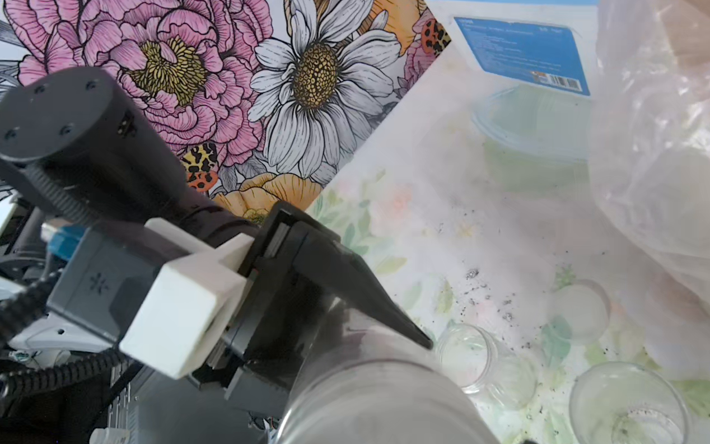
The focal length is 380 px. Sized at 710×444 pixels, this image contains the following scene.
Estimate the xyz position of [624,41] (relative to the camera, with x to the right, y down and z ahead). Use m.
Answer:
(0.123, -0.076, 0.167)

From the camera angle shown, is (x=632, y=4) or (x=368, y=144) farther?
(x=368, y=144)

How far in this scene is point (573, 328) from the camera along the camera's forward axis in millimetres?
353

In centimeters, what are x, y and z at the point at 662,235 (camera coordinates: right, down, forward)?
(13.6, 0.6, 15.5)

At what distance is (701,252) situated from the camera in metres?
0.14

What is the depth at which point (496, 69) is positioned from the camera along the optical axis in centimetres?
53.2

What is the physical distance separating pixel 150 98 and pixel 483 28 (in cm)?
47.6

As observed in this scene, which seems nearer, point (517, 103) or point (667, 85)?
point (667, 85)

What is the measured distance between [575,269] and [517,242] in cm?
7.1

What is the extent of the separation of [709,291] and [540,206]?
280 millimetres

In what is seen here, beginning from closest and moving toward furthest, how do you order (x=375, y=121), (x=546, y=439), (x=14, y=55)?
1. (x=546, y=439)
2. (x=14, y=55)
3. (x=375, y=121)

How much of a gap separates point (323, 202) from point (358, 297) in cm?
52.1

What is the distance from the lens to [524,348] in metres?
0.38

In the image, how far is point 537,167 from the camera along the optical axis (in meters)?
0.46

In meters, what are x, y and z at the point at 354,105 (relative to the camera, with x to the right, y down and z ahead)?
(0.003, -0.196, 0.705)

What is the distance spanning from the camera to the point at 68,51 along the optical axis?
1.740 ft

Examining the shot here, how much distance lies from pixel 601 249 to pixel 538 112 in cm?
20.2

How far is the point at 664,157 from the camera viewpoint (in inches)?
5.37

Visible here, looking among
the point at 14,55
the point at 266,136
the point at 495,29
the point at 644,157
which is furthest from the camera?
the point at 266,136

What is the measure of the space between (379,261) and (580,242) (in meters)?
0.27

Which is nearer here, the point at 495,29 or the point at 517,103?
the point at 495,29

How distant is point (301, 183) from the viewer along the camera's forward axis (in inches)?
29.27

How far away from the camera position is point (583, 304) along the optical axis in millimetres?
357
